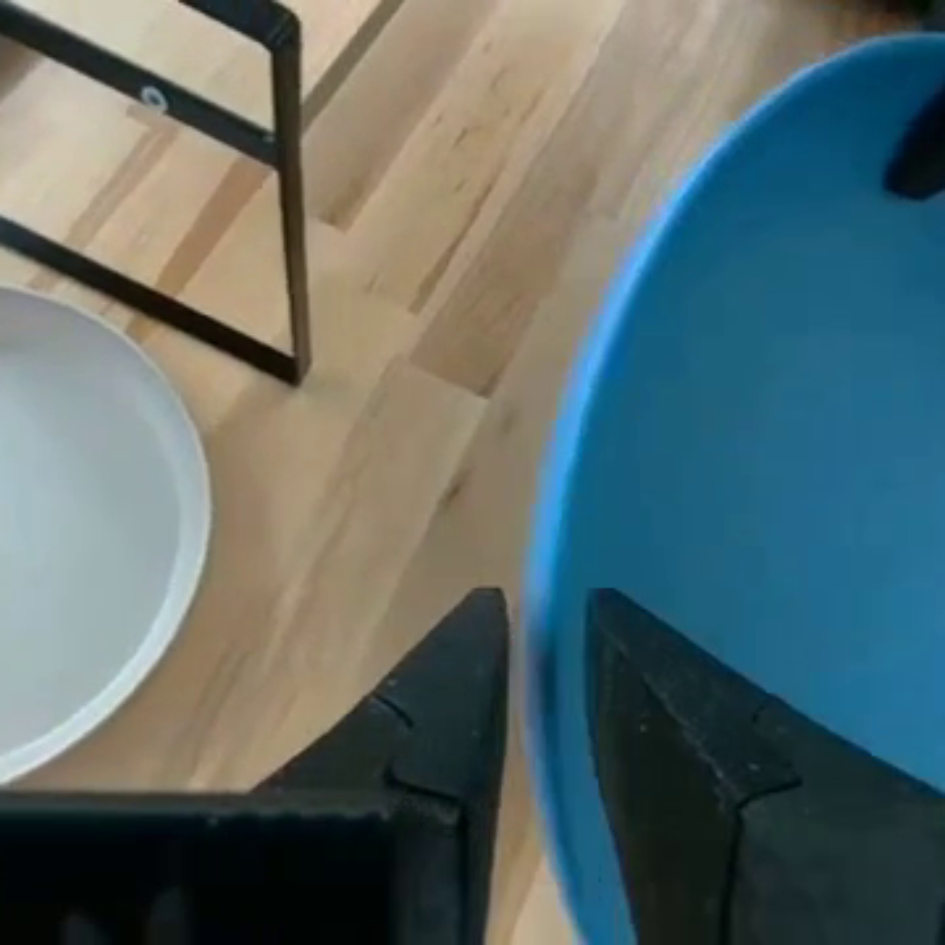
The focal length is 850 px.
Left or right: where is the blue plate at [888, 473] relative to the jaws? Right.
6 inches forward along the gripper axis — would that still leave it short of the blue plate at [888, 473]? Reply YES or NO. NO.
